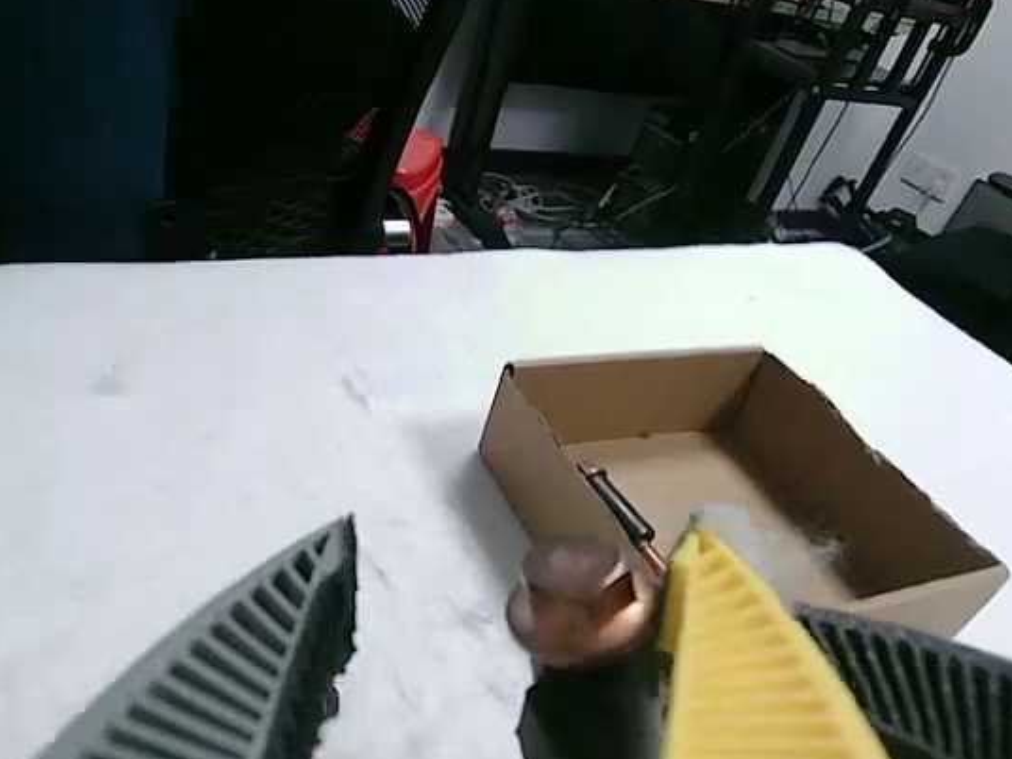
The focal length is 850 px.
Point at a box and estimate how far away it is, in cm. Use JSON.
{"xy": [688, 429], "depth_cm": 42.8}
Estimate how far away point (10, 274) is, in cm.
41.7
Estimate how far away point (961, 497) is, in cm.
44.7
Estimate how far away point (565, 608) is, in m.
0.125
